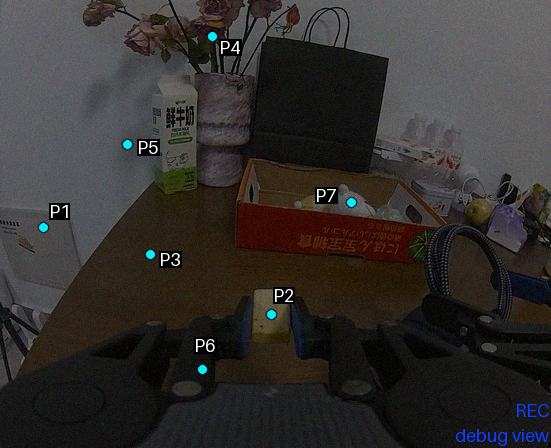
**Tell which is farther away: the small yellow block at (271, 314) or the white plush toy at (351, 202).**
The white plush toy.

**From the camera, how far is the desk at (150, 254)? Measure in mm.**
370 millimeters.

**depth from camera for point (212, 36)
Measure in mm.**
408 millimeters.

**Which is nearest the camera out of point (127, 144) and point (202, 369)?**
Point (202, 369).

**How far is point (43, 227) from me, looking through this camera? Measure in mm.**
741 millimeters.

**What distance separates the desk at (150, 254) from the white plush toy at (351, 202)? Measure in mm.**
284 millimeters.

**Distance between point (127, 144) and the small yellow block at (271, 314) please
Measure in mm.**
694 millimeters.

